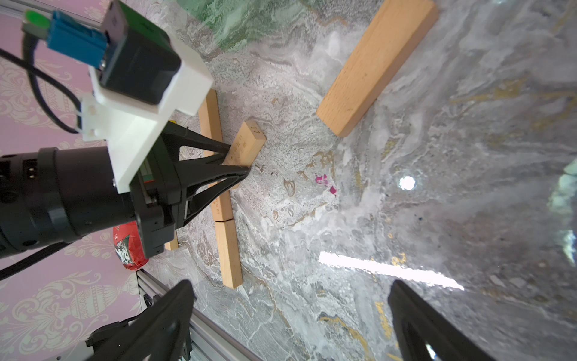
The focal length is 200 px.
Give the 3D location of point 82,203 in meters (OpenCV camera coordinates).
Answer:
(-0.130, 0.016, 0.128)

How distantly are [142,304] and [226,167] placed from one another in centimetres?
74.3

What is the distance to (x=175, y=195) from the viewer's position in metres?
0.146

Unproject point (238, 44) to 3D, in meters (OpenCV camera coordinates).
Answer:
(-0.052, -0.130, 0.212)

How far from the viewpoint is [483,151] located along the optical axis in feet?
0.324

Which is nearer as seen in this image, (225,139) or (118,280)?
(225,139)

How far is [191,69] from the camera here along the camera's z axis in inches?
4.32

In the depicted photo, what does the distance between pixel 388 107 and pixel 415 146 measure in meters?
0.027

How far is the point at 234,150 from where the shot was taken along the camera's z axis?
0.693 feet

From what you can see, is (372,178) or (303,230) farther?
(303,230)

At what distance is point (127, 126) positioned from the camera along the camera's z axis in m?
0.119

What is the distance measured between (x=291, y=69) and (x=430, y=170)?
125 mm

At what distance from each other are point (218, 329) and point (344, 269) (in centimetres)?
26.5

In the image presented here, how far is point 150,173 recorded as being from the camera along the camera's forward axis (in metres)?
0.139

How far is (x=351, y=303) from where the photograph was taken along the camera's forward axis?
0.155 m

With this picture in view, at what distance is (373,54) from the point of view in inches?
4.49

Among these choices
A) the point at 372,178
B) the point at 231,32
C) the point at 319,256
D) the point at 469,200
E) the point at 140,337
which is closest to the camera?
the point at 140,337
